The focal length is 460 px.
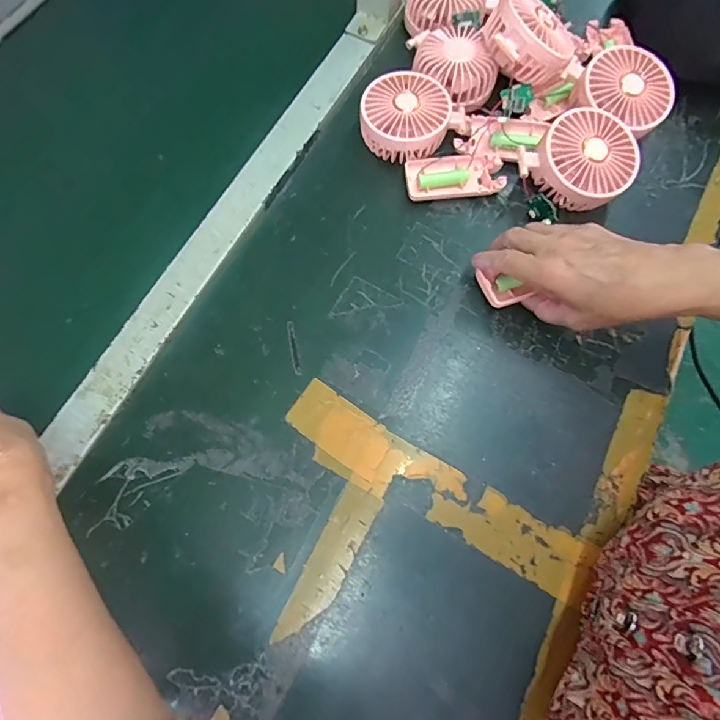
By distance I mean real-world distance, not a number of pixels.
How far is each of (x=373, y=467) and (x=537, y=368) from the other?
0.168 meters

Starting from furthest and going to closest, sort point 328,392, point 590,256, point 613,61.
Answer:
1. point 613,61
2. point 328,392
3. point 590,256

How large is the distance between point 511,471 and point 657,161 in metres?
0.366

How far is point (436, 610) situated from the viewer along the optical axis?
0.350 m

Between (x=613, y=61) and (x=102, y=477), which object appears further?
(x=613, y=61)

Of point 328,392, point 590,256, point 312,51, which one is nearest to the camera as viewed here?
point 590,256

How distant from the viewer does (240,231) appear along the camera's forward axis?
1.448 feet

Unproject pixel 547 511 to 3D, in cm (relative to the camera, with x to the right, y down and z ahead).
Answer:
(14.7, 11.9, 37.2)

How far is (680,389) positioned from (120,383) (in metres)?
1.309

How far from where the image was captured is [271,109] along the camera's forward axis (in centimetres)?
51.6

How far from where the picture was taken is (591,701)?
26.3cm

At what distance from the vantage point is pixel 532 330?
42.0cm

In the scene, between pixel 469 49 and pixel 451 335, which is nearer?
pixel 451 335

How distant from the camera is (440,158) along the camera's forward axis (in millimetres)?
469

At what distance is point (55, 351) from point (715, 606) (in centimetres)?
63.6

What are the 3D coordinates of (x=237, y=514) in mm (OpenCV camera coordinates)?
(-98, 123, 366)

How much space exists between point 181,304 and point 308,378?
0.453 ft

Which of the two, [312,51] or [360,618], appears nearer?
[360,618]

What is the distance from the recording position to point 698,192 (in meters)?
0.470

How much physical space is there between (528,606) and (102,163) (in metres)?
0.635

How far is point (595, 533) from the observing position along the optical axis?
36.8 centimetres

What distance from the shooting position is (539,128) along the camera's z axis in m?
0.477

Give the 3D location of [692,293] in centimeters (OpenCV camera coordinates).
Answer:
(22.0, -4.4, 31.2)
